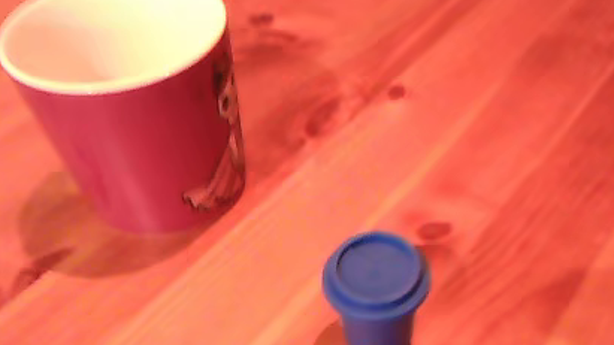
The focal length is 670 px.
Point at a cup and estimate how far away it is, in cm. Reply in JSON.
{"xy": [117, 56], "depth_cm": 29.0}
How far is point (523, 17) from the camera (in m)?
0.405
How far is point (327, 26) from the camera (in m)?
0.401
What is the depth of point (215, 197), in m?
0.286
